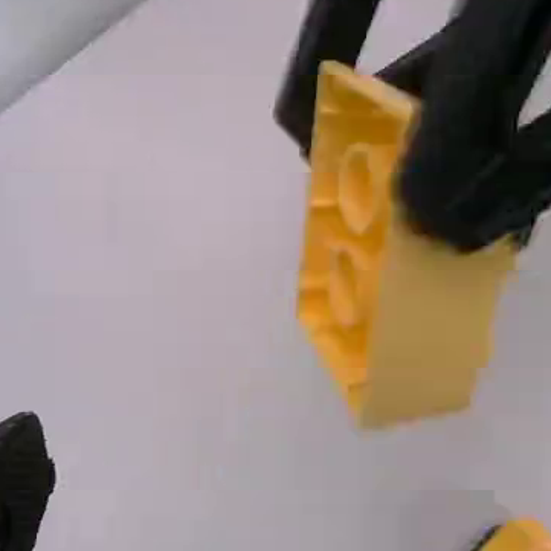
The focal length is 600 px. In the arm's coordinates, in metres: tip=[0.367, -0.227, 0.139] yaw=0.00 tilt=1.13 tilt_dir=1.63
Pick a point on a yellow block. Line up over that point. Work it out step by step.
Yellow block: at (425, 330)
Spot straight below the gripper: (339, 443)
Gap right in the image ≈ 0.014 m
Gap up in the image ≈ 0.008 m
Image right, in the arm's axes = (cos(yaw), sin(yaw)) = (cos(0.00), sin(0.00)) = (1.000, 0.000)
Image up, in the arm's axes = (-sin(yaw), cos(yaw)) = (0.000, 1.000)
Move = gap right × image right + gap up × image up = 0.014 × (1.000, 0.000) + 0.008 × (0.000, 1.000) = (0.014, 0.008) m
Goal = tip + move = (0.367, -0.227) + (0.014, 0.008) = (0.381, -0.219) m
Distance to move = √(0.014² + 0.008²) = 0.016 m
Already lined up (within 0.02 m)? 0.016 < 0.02, so yes
